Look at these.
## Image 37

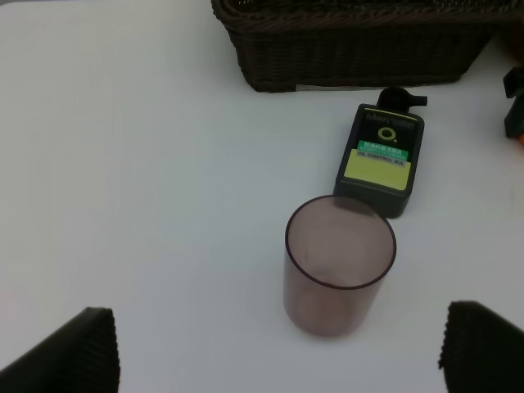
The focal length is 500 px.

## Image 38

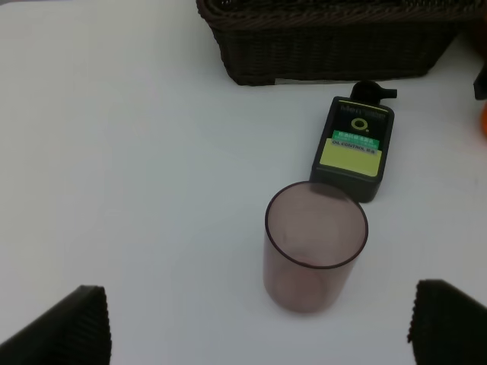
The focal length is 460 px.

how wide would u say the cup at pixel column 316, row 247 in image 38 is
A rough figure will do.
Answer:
6 cm
